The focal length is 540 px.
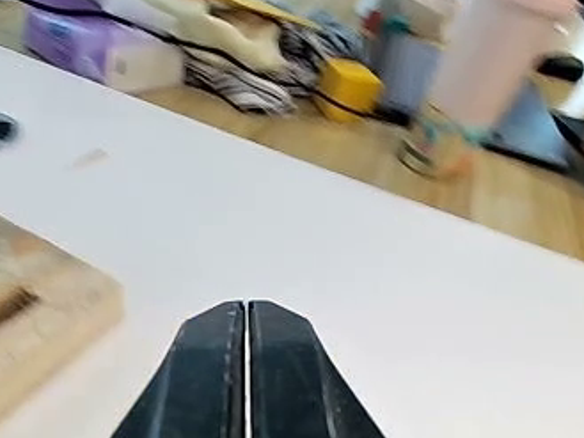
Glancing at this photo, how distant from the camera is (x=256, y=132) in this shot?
1.729 ft

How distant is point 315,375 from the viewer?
67 millimetres

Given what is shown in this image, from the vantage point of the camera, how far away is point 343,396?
0.066 meters

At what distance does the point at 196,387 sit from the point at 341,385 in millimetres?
19

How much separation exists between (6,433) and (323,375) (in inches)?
7.31

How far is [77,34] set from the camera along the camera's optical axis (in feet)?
1.596

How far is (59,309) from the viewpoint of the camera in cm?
21.7

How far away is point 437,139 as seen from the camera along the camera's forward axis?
521mm

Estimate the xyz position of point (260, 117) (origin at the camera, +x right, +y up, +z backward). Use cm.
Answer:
(-3.3, 9.9, -55.7)

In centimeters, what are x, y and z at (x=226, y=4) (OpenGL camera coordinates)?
(-6.8, 21.2, -57.7)

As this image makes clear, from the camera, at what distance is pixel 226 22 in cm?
53.9

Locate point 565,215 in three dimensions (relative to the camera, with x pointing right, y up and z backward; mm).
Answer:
(265, 0, -566)

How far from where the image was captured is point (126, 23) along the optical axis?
19.84 inches

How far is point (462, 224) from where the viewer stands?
1.596 ft

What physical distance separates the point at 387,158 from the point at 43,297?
40.7cm

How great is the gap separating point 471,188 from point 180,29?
1.029ft
